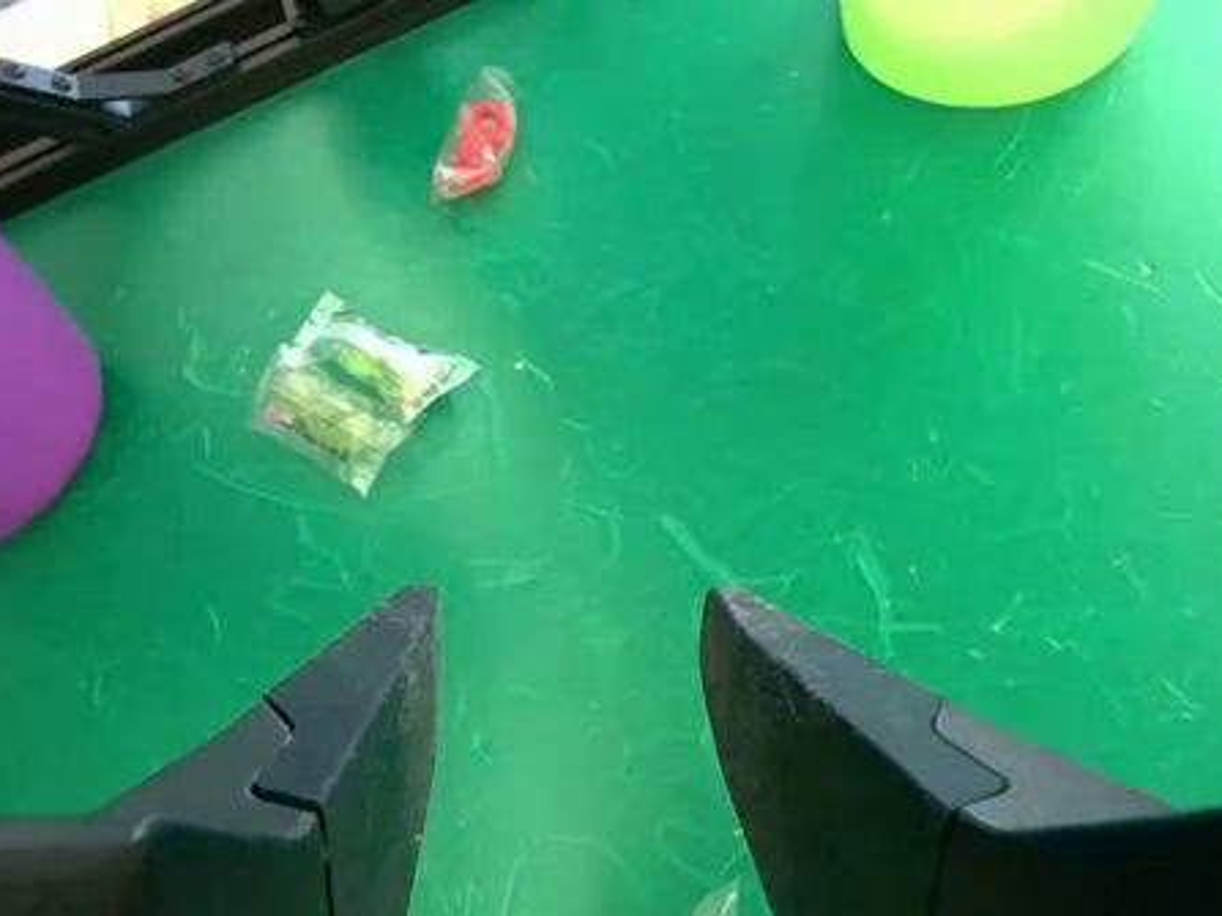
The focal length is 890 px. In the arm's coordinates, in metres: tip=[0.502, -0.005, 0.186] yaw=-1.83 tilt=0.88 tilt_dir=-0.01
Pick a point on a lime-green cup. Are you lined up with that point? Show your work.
Lime-green cup: pixel (966, 53)
Going straight down, the gripper lands at: (726, 826)
Offset right in the image ≈ 0.116 m
Offset up in the image ≈ 0.251 m
Image right, in the arm's axes = (cos(yaw), sin(yaw)) = (cos(-1.83), sin(-1.83)) = (-0.256, -0.967)
Image up, in the arm's axes = (-sin(yaw), cos(yaw)) = (0.967, -0.256)
Move = offset right · image right + offset up · image up = 0.116 · (-0.256, -0.967) + 0.251 · (0.967, -0.256) = (0.213, -0.176) m
New position = tip + move = (0.502, -0.005) + (0.213, -0.176) = (0.715, -0.181) m
Distance to move = √(0.213² + (-0.176)²) = 0.276 m
Lined up (within 0.02 m)? 0.276 ≥ 0.02, so no
